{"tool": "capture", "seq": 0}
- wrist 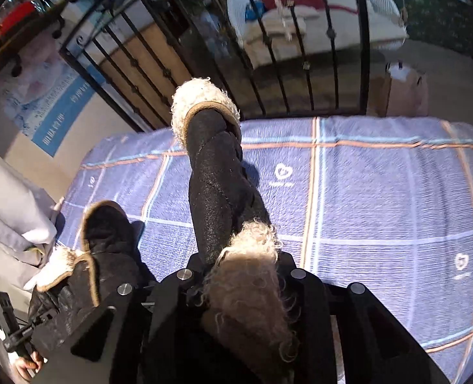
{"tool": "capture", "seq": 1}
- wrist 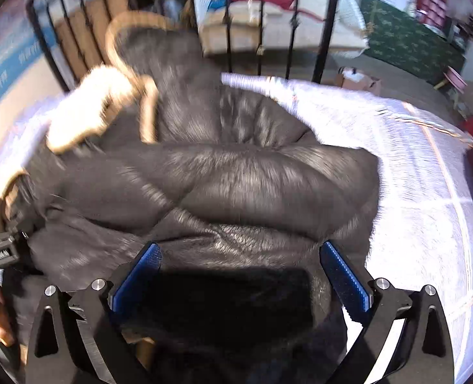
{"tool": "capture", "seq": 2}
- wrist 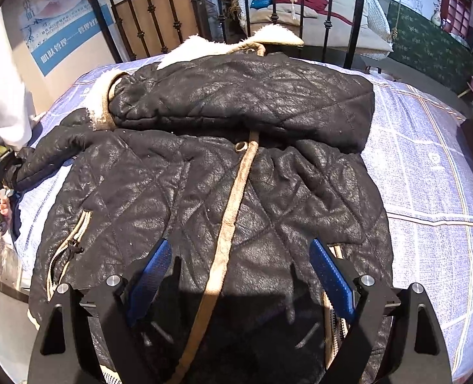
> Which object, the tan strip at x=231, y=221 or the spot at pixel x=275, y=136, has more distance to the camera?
The spot at pixel x=275, y=136
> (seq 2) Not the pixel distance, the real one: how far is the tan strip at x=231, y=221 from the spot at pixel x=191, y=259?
4.3 cm
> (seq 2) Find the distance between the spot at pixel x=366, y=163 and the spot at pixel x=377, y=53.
134.1 cm
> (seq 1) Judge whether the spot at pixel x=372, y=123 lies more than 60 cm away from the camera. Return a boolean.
False
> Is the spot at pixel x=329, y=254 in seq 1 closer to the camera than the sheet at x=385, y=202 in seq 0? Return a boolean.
True
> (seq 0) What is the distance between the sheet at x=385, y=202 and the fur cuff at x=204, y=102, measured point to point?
24.0 cm
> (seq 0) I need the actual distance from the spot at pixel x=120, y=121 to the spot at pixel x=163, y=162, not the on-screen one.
95.0 cm
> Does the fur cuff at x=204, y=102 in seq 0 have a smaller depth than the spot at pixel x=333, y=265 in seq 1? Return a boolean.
False
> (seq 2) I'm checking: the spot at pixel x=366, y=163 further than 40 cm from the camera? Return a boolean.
False
